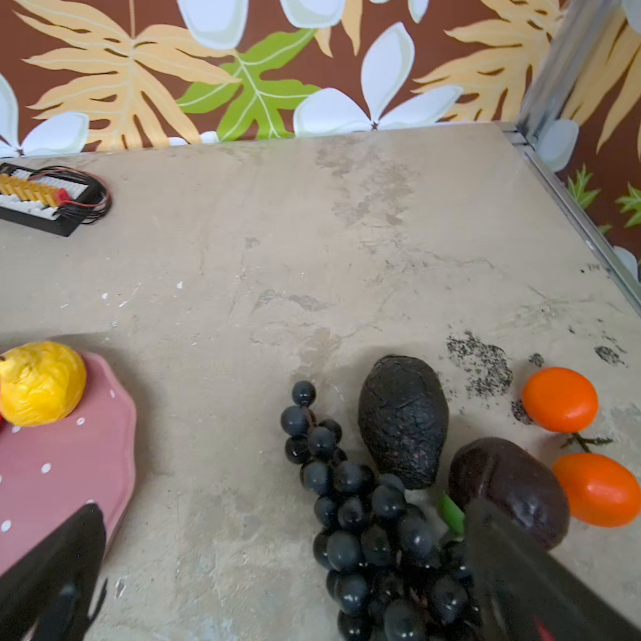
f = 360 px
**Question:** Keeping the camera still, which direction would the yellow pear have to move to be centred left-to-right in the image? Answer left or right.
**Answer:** right

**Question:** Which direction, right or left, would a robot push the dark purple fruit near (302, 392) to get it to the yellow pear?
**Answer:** left

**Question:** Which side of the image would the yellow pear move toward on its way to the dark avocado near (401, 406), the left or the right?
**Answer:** right

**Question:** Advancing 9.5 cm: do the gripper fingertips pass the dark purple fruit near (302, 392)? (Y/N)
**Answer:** N

